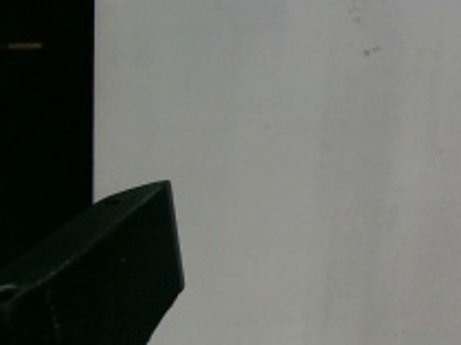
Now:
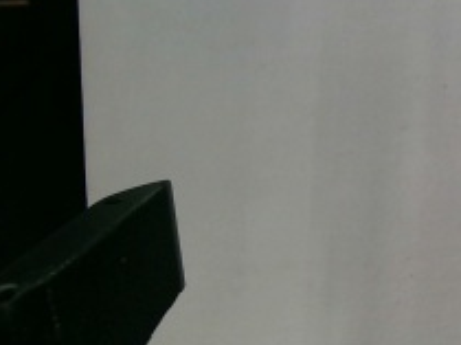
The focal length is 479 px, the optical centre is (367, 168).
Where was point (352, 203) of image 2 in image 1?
[349, 260]
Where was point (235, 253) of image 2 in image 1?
[235, 306]
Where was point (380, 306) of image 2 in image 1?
out of view
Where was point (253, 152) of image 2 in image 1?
[255, 209]
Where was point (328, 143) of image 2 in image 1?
[327, 203]
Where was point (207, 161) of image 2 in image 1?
[211, 217]
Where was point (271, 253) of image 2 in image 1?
[269, 307]
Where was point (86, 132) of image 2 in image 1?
[96, 187]
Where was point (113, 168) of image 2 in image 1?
hidden
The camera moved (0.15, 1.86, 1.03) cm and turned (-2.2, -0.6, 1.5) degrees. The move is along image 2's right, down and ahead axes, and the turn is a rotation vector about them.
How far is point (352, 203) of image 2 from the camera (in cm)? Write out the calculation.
Match in image 1: (349, 260)
Lens distortion: small
With the camera's turn undone = (349, 260) rotated by (2.2, 0.6, -1.5) degrees = (356, 241)
Parallax in y = 241 − 203 = 38 px
Pixels from centre = 241 − 168 = 73 px
Depth = (focal length × move down − pixels from centre × move ahead) / parallax = (479 × 1.86 − 73 × 1.03) / 38 = (890.94 − 75.19) / 38 = 815.75 / 38 = 21.5 cm
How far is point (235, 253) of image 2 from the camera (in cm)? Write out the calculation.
Match in image 1: (235, 306)
Lens distortion: small
With the camera's turn undone = (235, 306) rotated by (2.2, 0.6, -1.5) degrees = (245, 289)
Parallax in y = 289 − 253 = 36 px
Pixels from centre = 289 − 168 = 121 px
Depth = (focal length × move down − pixels from centre × move ahead) / parallax = (479 × 1.86 − 121 × 1.03) / 36 = (890.94 − 124.63) / 36 = 766.31 / 36 = 21.3 cm
